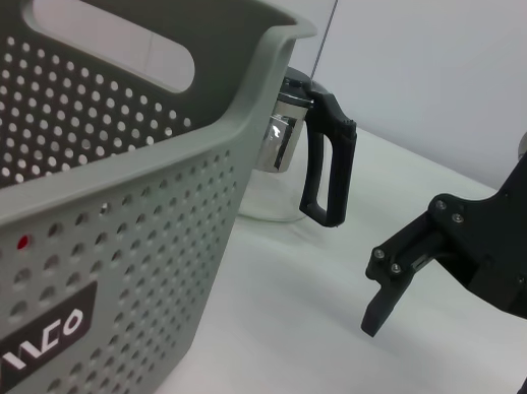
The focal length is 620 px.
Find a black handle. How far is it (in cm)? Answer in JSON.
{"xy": [327, 121], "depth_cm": 49.7}
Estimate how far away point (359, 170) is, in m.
0.748
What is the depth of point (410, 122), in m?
0.903
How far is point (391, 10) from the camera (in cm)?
86.2
